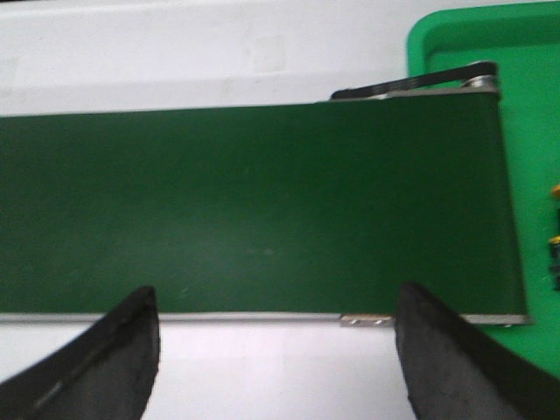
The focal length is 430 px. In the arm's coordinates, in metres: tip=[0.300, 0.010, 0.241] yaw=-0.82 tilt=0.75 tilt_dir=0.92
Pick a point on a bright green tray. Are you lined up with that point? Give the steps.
Bright green tray: pixel (516, 35)
Where the gripper would land if lowered straight down: (333, 353)
Offset right in the picture ≈ 0.176 m
Offset up in the picture ≈ 0.261 m
Picture right, in the arm's axes = (cos(yaw), sin(yaw)) = (cos(-0.82), sin(-0.82)) = (0.682, -0.731)
Picture up, in the arm's axes = (-sin(yaw), cos(yaw)) = (0.731, 0.682)
Move = offset right · picture right + offset up · picture up = 0.176 · (0.682, -0.731) + 0.261 · (0.731, 0.682) = (0.311, 0.049) m
Goal = tip + move = (0.300, 0.010) + (0.311, 0.049) = (0.611, 0.059) m
Length of the move = √(0.311² + 0.049²) = 0.315 m
Lined up (within 0.02 m)? 0.315 ≥ 0.02, so no
